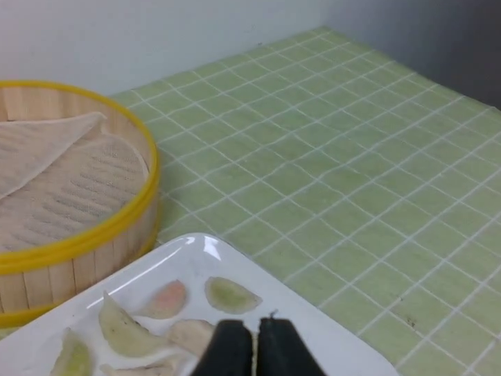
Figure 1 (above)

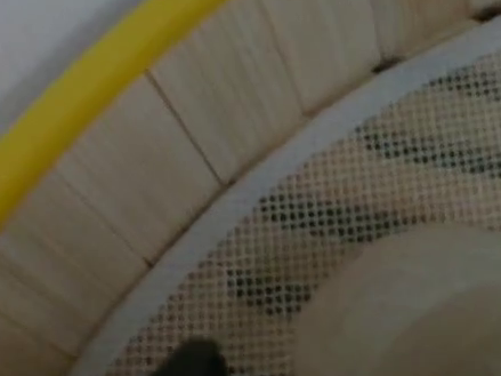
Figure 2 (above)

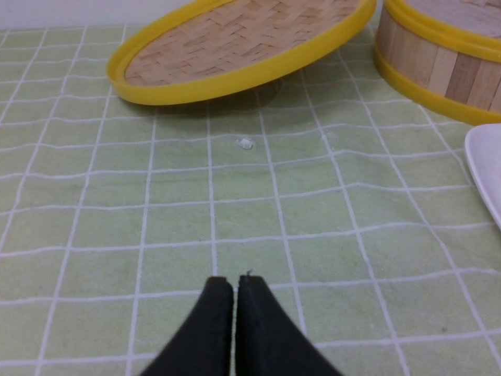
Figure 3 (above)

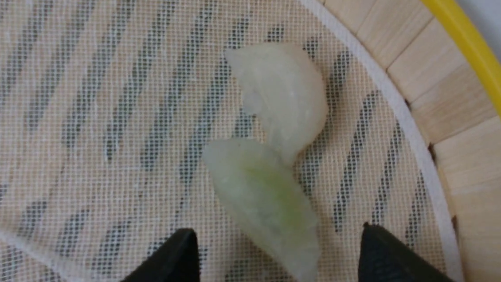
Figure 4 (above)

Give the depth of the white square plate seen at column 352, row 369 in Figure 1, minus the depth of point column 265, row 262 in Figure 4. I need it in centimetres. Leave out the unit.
34.2

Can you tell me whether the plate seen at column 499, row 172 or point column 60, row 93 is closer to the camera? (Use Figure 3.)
plate seen at column 499, row 172

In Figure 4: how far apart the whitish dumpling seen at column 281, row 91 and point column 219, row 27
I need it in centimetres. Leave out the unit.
3.3

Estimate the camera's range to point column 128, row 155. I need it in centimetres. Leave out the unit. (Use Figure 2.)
14.6

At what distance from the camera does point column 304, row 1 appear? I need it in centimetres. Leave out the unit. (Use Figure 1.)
95.3

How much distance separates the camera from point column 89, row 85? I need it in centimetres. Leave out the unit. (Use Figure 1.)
74.8

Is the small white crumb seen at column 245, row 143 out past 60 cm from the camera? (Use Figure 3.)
No.

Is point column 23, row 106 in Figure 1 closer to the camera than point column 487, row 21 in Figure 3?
No.

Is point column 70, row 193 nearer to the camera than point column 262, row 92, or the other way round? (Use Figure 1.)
point column 70, row 193

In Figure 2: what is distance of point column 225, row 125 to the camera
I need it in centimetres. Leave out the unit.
15.6

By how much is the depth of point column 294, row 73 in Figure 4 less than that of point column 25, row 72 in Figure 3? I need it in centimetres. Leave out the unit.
35.0

